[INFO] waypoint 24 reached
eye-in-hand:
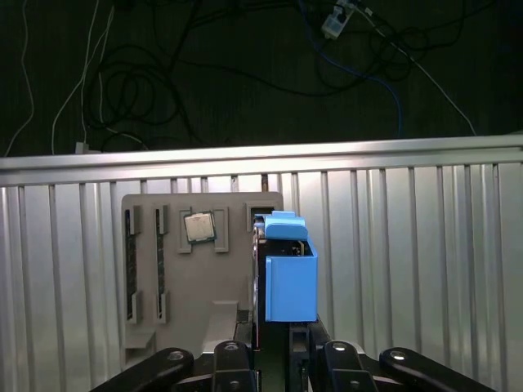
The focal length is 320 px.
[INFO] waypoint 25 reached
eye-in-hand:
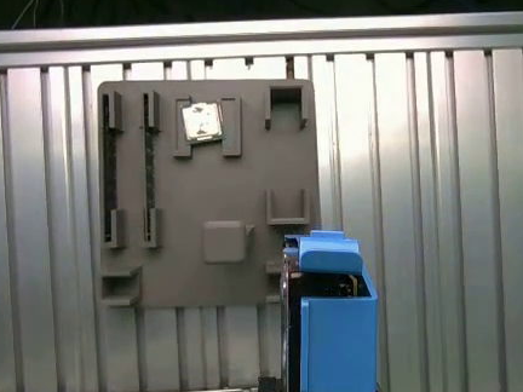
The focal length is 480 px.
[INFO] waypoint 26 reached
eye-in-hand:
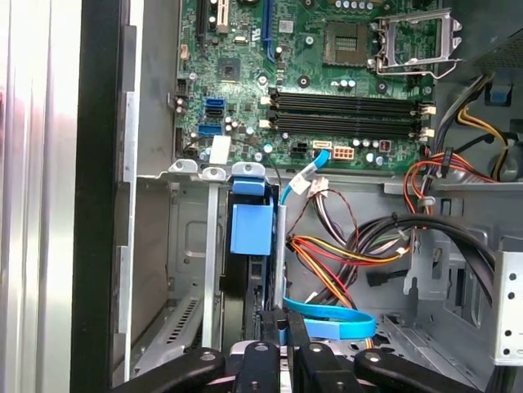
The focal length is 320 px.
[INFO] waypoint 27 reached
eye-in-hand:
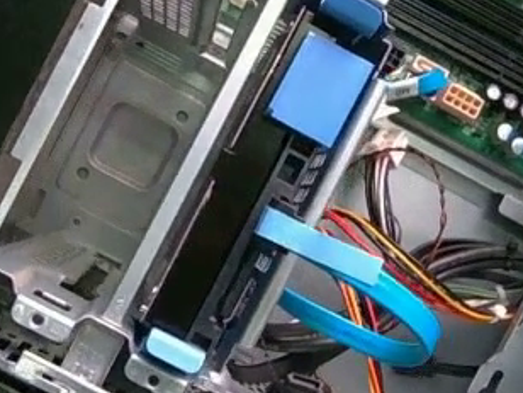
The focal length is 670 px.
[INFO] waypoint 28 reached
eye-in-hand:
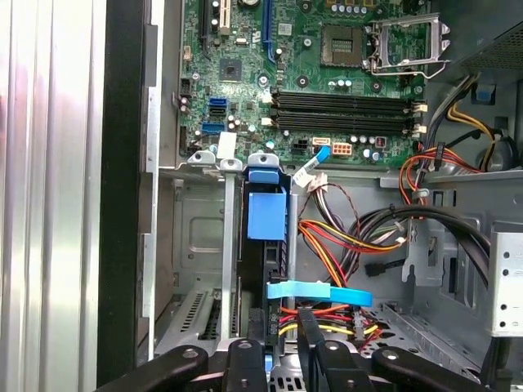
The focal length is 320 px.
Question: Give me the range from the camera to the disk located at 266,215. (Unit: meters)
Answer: Maybe 0.180 m.

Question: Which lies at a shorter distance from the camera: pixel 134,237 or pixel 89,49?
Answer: Pixel 134,237 is in front.

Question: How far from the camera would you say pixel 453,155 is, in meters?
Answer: Roughly 0.288 m from the viewpoint.

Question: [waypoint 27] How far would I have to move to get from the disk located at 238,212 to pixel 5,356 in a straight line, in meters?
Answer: Straight line: 0.074 m.

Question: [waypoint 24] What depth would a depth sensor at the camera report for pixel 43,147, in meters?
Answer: It's roughly 1.247 m from the lens.

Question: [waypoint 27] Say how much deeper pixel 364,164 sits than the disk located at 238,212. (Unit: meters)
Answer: That's about 0.149 m.

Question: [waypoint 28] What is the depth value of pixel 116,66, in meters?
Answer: 0.158 m, roughly.

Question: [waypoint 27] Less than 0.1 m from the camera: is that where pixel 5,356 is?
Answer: No.

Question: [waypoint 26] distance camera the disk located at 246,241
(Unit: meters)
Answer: The depth is 0.171 m.

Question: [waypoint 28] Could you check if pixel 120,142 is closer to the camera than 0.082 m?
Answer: No.

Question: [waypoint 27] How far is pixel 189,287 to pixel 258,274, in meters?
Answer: Estimated: 0.021 m.

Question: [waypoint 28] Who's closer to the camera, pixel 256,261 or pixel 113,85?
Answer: The closer one is pixel 113,85.

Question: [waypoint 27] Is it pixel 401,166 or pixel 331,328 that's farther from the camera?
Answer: My answer is pixel 401,166.

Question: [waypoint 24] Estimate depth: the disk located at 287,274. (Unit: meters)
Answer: I'd estimate 0.119 m.

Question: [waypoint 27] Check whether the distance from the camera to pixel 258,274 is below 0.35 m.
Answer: Yes.

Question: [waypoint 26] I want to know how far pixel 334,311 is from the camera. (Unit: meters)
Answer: 0.216 m.

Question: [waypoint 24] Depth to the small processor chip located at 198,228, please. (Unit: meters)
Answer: That's 0.406 m.

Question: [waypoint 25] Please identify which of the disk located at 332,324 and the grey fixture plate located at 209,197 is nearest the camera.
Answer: The disk, by the look of it.

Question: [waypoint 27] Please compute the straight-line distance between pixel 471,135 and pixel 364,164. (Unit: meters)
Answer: The distance is about 0.053 m.

